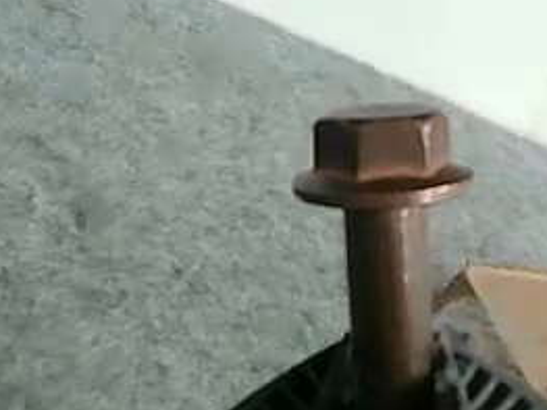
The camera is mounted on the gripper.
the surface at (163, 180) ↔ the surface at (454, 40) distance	10.0 inches
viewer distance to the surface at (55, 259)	11.6 inches
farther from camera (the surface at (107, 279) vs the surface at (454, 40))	the surface at (454, 40)
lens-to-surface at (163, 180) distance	13.9 inches
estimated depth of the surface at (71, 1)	16.2 inches
